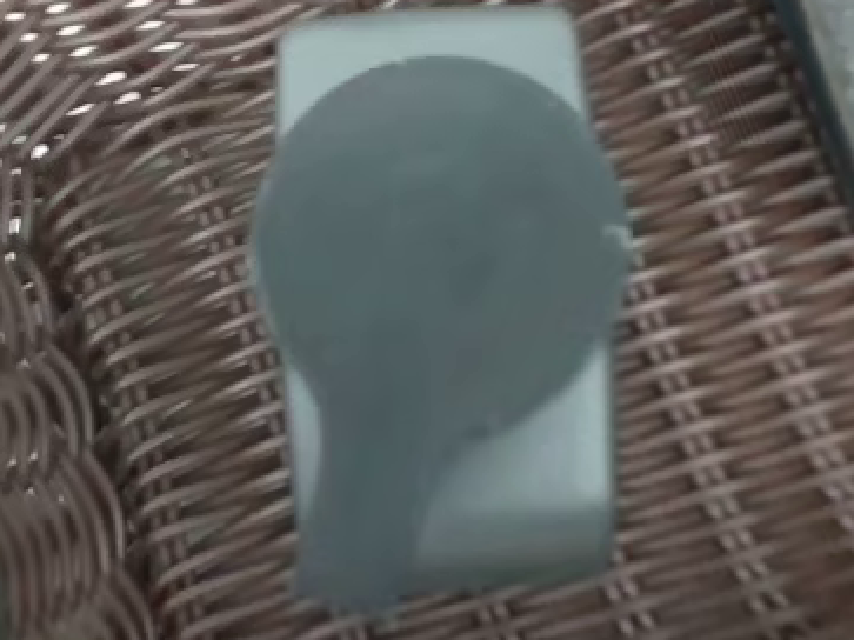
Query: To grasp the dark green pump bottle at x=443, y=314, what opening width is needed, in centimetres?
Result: 3.2cm
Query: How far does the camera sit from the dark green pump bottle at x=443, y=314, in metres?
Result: 0.123m
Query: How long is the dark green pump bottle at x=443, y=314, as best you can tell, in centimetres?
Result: 6.4cm
